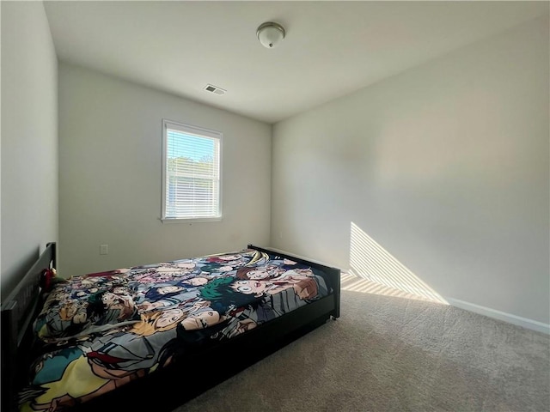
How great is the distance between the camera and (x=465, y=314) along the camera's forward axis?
2322mm

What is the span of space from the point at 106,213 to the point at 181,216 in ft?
3.22

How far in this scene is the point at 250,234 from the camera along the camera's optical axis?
4566 mm

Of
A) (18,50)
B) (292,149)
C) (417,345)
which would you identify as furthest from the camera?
(292,149)

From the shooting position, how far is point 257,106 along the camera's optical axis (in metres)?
3.90

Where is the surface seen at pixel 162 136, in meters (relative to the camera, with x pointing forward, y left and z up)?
(3.44, 1.69, 1.04)

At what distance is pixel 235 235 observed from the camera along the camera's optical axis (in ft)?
14.2

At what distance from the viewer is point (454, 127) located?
8.17 ft

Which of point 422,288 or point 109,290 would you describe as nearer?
point 109,290

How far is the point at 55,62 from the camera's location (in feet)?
8.31

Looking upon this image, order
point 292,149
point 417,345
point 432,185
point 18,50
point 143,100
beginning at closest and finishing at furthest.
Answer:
point 18,50
point 417,345
point 432,185
point 143,100
point 292,149

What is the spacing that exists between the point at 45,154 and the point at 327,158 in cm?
343

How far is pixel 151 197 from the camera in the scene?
11.1 feet

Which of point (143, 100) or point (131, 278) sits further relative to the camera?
point (143, 100)

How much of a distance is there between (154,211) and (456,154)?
3.94 metres

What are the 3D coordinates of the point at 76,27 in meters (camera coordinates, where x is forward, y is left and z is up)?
(2.19, 1.91, 1.71)

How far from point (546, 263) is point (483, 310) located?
69 centimetres

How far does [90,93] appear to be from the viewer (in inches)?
114

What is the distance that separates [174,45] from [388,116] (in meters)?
2.68

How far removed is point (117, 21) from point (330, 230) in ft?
11.7

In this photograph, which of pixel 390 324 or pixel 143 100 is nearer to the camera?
pixel 390 324

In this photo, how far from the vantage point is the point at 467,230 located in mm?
2418

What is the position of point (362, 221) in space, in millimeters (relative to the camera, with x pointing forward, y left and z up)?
(3332, -1272, -219)
